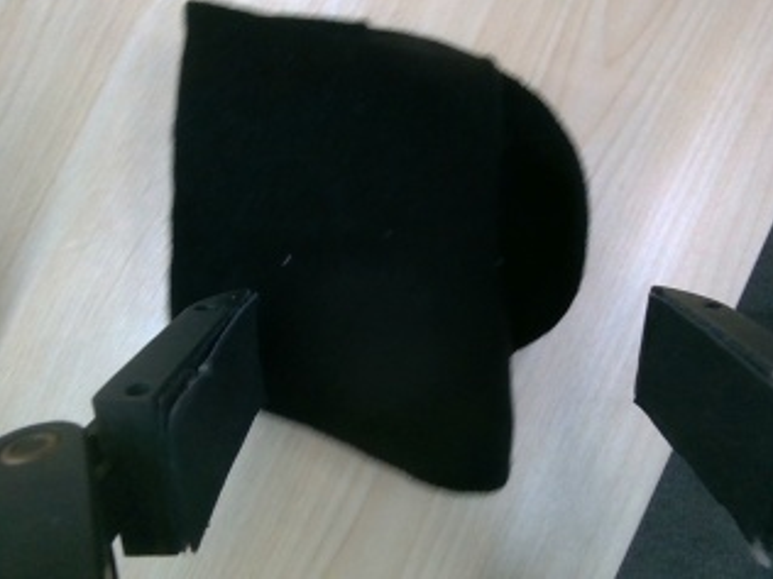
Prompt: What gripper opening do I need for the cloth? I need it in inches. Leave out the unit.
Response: 4.5

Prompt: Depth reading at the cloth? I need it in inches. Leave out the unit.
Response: 5.3

